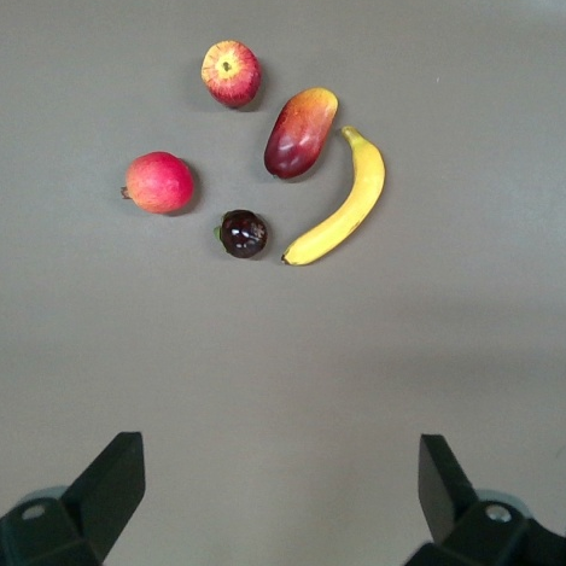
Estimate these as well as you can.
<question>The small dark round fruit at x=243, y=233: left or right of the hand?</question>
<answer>left</answer>
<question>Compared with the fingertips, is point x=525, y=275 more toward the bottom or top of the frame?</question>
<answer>top</answer>
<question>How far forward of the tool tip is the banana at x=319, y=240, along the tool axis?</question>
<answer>~16.9 inches</answer>
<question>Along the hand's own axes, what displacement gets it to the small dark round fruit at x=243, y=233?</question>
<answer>2.9 inches left / 3.3 inches up / 16.4 inches forward</answer>
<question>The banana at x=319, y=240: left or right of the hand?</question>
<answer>right</answer>
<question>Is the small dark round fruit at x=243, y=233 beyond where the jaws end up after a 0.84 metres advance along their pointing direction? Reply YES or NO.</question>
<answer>NO</answer>
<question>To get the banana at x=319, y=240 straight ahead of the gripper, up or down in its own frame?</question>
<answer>up</answer>
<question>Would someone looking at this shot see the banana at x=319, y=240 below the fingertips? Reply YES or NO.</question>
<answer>NO</answer>
